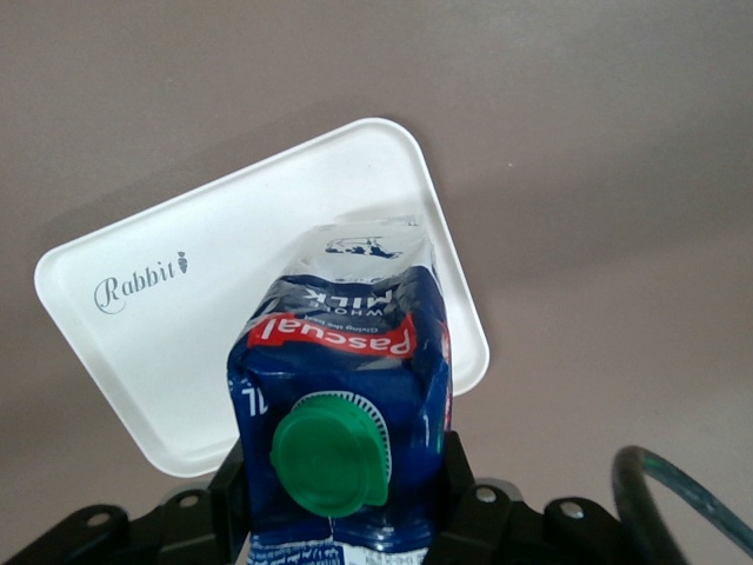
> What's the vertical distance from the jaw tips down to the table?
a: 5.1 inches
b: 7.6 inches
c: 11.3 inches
b
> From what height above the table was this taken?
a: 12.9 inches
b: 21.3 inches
a
